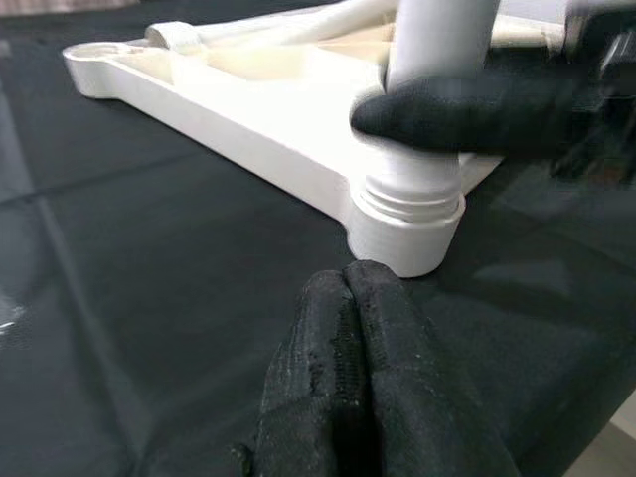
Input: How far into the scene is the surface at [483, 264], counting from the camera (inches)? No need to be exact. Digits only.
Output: 9
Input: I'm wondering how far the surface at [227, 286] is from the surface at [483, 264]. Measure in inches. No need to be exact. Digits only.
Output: 5
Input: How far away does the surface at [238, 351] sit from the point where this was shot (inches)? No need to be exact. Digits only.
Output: 7
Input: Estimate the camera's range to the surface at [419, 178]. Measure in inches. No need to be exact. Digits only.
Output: 7
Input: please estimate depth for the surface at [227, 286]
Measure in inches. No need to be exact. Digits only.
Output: 8
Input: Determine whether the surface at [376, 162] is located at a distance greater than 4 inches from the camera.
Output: yes
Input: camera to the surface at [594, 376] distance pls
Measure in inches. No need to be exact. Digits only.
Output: 7
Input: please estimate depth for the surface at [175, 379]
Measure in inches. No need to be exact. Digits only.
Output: 6
